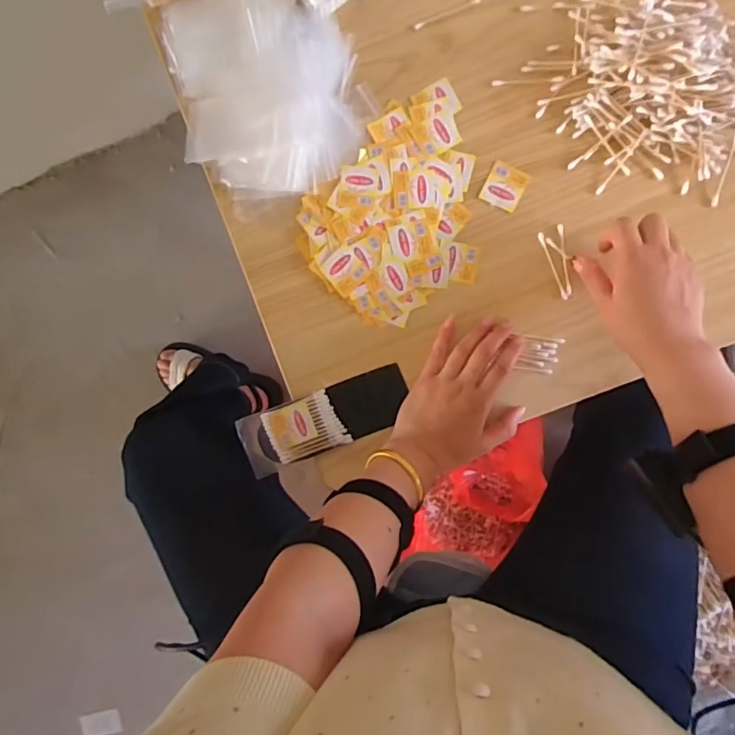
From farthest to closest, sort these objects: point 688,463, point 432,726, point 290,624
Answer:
point 688,463
point 290,624
point 432,726

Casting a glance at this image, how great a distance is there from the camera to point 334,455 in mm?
542

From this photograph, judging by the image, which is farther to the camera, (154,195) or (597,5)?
(154,195)

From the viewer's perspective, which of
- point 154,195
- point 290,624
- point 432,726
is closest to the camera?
point 432,726

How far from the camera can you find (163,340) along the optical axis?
1078 millimetres

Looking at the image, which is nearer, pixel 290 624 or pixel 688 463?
pixel 290 624

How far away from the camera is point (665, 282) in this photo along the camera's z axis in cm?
42.0

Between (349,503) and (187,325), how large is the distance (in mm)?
756

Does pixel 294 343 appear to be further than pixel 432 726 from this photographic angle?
Yes

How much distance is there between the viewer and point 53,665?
4.189 feet

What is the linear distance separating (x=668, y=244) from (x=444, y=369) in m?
0.22

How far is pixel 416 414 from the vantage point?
513 mm

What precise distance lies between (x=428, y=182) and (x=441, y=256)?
0.08 meters

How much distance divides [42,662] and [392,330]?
1.35m

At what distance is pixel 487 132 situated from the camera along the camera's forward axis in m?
0.52

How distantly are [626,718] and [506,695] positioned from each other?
54mm

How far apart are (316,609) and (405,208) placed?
383mm

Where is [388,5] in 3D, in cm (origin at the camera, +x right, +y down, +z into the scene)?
(2.1, -37.3, 52.8)

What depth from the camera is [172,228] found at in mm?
1077

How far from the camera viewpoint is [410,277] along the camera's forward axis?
527mm

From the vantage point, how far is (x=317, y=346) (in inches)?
21.57

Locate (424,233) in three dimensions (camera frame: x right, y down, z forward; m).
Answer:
(0.058, -0.136, 0.522)

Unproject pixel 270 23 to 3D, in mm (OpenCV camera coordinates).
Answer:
(-95, -338, 503)
